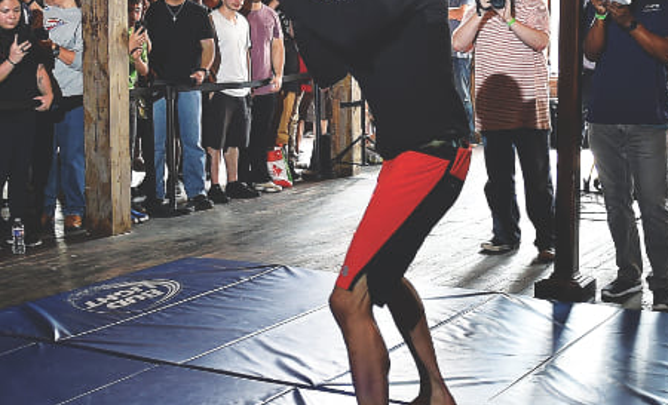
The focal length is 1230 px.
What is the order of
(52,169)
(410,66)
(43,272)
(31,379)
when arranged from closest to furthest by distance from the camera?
(410,66) < (31,379) < (43,272) < (52,169)

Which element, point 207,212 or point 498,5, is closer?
point 498,5

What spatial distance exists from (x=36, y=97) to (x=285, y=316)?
98.4 inches

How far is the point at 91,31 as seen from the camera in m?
7.18

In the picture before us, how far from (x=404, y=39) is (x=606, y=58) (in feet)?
7.52

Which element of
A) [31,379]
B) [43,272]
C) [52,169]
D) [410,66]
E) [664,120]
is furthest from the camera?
[52,169]

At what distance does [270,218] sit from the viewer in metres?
8.03

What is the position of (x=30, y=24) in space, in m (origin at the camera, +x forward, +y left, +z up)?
(7.35, 1.81, 1.06)

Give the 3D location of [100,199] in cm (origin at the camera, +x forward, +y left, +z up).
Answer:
(737, 139, 2)

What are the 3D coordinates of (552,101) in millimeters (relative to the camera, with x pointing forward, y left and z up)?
(12218, -2195, 1012)

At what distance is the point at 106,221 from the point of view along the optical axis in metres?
7.39

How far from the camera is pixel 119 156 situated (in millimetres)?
7360

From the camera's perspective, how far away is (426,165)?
3348 mm

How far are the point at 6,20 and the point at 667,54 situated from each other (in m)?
3.59

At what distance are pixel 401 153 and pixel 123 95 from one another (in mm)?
4234

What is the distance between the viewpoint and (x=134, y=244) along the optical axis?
23.4 feet

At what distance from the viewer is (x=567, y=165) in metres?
5.64

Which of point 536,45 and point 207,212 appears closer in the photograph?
point 536,45

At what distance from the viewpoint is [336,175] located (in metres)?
10.0

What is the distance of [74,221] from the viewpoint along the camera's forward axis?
24.8 ft

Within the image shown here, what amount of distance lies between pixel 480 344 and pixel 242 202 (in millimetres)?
4134

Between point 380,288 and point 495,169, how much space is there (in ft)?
12.0

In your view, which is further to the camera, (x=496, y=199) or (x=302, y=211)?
(x=302, y=211)
